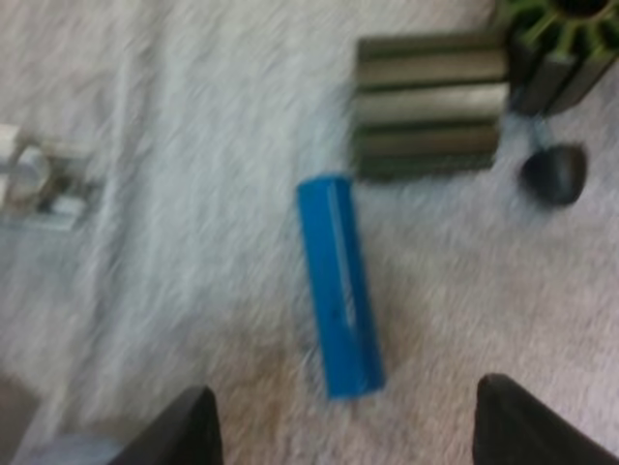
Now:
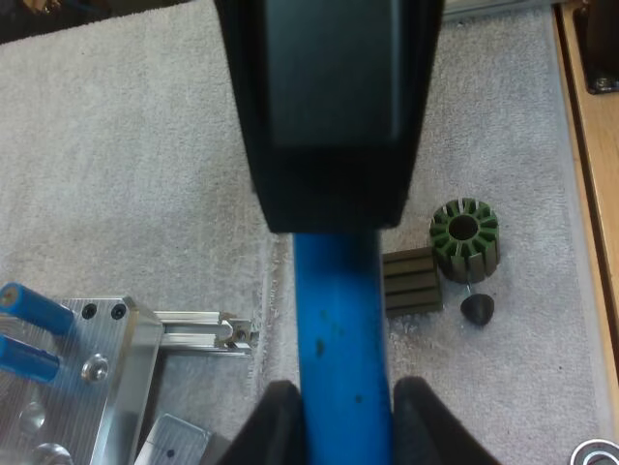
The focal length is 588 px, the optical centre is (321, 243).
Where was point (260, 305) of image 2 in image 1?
[111, 123]
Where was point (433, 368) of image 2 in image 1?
[449, 283]
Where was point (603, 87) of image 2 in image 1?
out of view
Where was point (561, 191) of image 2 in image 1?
out of view
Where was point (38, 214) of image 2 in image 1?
out of view
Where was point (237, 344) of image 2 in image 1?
[57, 205]
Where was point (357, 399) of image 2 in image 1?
moved
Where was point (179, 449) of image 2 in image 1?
out of view
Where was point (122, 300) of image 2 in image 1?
out of view
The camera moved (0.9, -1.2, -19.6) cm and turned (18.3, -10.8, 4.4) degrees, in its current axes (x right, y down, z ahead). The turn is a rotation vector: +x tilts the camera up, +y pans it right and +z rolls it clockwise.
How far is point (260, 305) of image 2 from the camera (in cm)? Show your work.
Match in image 1: (111, 123)
Lens distortion: small
Corrected for the turn = (111, 123) rotated by (-18.3, 10.8, -4.4) degrees = (230, 326)
Parallax in x = 230 - 260 = -30 px
Pixels from centre = 230 - 321 = -91 px
Depth = (focal length * move right - pixels from centre * move ahead) / parallax = (588 * 0.9 - (-91) * (-19.6)) / (-30) = (529.2 - 1783.6) / (-30) = -1254.4 / (-30) = 41.8 cm
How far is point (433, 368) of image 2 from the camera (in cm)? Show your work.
Match in image 1: (449, 283)
Lens distortion: small
Corrected for the turn = (449, 283) rotated by (-18.3, 10.8, -4.4) degrees = (599, 476)
Parallax in x = 599 - 433 = 166 px
Pixels from centre = 599 - 321 = 278 px
Depth = (focal length * move right - pixels from centre * move ahead) / parallax = (588 * 0.9 - 278 * (-19.6)) / 166 = (529.2 - (-5448.8)) / 166 = 5978 / 166 = 36.0 cm
